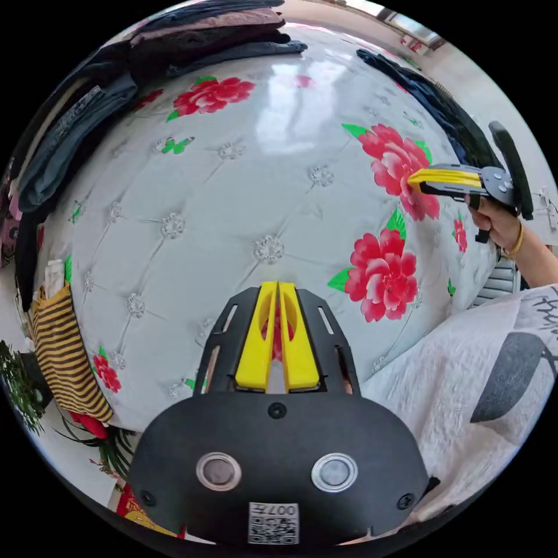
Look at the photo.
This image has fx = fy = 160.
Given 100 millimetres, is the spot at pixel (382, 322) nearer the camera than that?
no

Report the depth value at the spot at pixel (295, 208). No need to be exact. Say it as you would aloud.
one hundred ninety-two millimetres

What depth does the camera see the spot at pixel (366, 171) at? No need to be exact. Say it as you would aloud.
one hundred ninety-six millimetres

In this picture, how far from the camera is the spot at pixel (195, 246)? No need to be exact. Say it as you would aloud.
one hundred eighty-four millimetres

